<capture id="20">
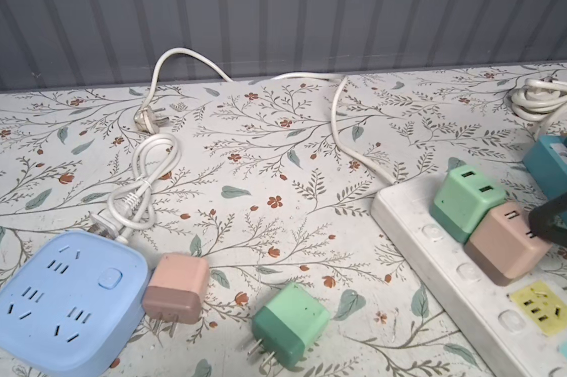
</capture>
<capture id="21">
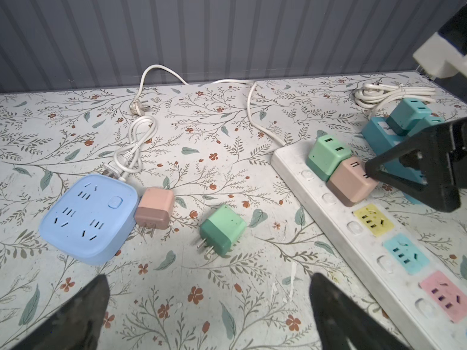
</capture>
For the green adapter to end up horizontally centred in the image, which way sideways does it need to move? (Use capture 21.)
Left.
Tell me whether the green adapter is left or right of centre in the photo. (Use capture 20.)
Right.
